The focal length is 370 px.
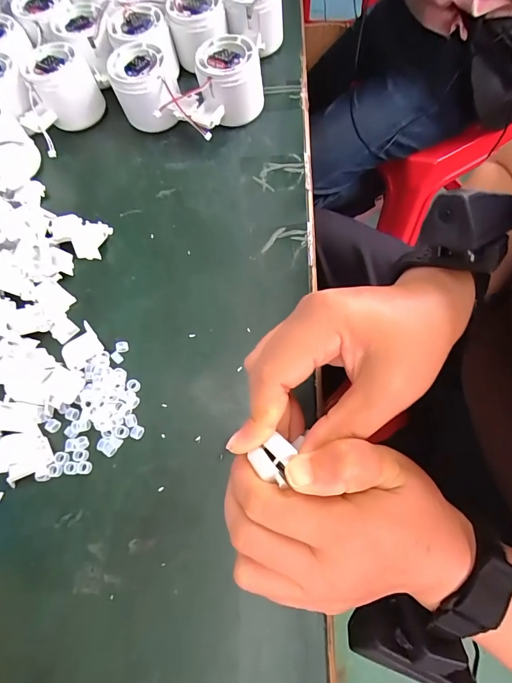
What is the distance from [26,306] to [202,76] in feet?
0.81

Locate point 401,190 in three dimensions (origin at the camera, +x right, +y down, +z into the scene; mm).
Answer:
(333, -341, 826)

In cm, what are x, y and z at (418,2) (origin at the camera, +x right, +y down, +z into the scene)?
(25.5, -52.9, 57.5)

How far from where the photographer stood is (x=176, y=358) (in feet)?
0.96

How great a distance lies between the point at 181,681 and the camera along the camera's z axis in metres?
0.21

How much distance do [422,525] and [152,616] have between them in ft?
0.57

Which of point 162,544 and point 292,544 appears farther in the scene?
point 162,544

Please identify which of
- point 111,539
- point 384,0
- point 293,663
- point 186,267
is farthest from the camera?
point 384,0

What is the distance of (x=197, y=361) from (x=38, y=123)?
10.88 inches

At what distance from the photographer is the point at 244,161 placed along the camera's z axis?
1.180ft

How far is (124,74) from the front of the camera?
0.34 m

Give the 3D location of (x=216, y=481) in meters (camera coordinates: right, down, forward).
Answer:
(-0.026, 0.097, 0.255)

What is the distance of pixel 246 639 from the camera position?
0.22 meters

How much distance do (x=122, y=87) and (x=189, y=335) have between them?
23.6cm

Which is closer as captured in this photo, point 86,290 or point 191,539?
point 191,539

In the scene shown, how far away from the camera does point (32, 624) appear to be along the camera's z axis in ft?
0.78

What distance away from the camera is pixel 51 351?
11.97 inches

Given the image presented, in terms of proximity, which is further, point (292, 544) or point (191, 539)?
point (191, 539)

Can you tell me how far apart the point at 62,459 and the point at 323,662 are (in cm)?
21.3

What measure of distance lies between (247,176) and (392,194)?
0.63 meters

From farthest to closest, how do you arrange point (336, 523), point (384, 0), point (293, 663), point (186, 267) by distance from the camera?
point (384, 0), point (186, 267), point (293, 663), point (336, 523)

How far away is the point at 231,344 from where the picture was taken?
291mm

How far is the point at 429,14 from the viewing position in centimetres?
58.3
